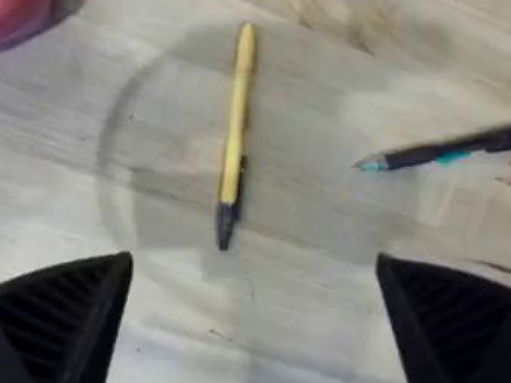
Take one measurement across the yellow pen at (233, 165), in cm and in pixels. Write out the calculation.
Physical span ≈ 14.7 cm
Endpoints: (223, 250), (251, 25)
Apparent span = √((251 − 223)² + (250 − 25)²) = 227 px
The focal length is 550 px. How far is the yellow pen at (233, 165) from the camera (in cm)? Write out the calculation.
Depth = focal length × physical span ÷ apparent span = 550 × 14.7 ÷ 227 = 35.6 cm
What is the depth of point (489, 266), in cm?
40.4
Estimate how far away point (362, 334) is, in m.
0.409
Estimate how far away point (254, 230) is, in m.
0.380
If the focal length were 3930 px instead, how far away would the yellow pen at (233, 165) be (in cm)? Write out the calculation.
Depth = focal length × physical span ÷ apparent span = 3930 × 14.7 ÷ 227 = 254.5 cm
